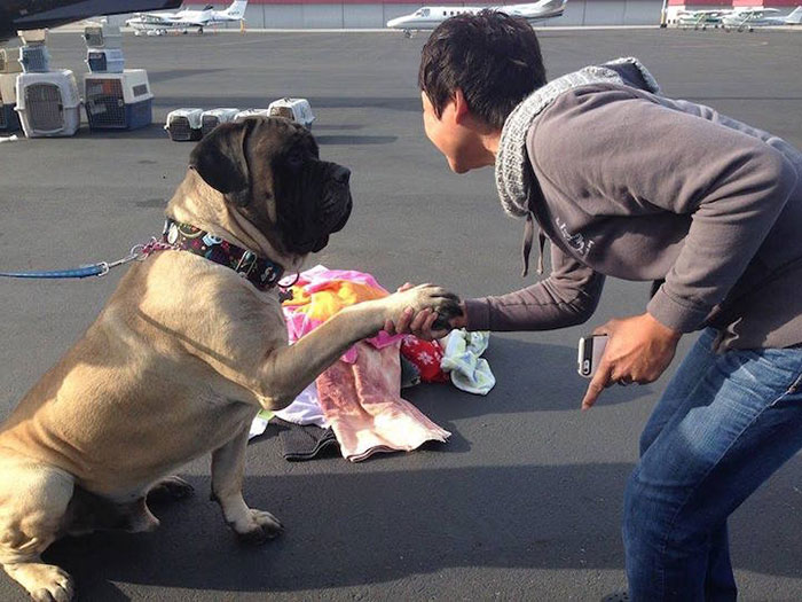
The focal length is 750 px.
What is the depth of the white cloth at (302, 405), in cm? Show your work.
Edges: (274, 415), (325, 416)
Actual size ≈ 26.8 cm
Size in the image = √((325 - 274)² + (416 - 415)²) = 51 px
Distance from the camera = focal length × actual size / size in the image = 750 × 26.8 / 51 = 394.1 cm
